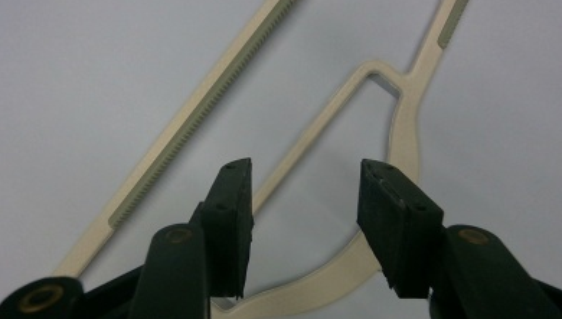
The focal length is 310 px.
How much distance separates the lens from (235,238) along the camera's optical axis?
7.2 cm

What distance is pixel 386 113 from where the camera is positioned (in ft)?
0.527

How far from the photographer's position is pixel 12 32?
6.86 inches

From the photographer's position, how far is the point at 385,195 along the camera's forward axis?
83 mm

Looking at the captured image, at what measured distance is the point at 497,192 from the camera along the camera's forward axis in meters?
0.157

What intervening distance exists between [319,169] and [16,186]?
16.6 centimetres

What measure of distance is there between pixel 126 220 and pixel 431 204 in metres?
0.152

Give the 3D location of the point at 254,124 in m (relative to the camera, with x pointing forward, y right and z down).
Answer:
(0.164, -0.014, -0.018)

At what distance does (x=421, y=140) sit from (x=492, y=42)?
6.1 cm

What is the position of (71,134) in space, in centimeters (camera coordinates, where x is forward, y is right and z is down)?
(17.0, -11.5, -1.3)

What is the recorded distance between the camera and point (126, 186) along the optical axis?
0.166 metres

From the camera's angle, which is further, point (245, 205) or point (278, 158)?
point (278, 158)

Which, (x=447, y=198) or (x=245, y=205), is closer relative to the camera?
(x=245, y=205)

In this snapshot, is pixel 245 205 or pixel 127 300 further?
pixel 245 205

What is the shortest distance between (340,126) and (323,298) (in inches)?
3.48

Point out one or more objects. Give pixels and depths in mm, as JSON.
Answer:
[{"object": "ribbed grey strip", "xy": [190, 133], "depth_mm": 165}]

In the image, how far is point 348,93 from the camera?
16.2 centimetres

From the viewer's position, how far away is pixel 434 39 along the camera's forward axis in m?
0.160
